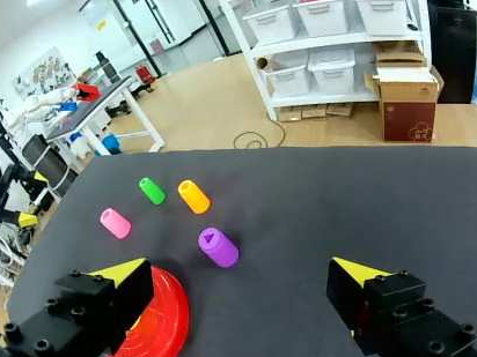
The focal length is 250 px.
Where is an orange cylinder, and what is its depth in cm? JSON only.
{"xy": [190, 193], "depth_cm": 38.2}
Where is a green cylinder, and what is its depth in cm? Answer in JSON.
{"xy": [149, 187], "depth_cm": 43.5}
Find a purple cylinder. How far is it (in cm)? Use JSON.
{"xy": [213, 243], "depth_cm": 29.2}
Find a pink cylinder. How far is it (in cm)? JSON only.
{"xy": [116, 224], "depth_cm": 41.4}
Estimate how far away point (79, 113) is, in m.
1.68
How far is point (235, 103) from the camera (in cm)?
228.6
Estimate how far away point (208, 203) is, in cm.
40.9
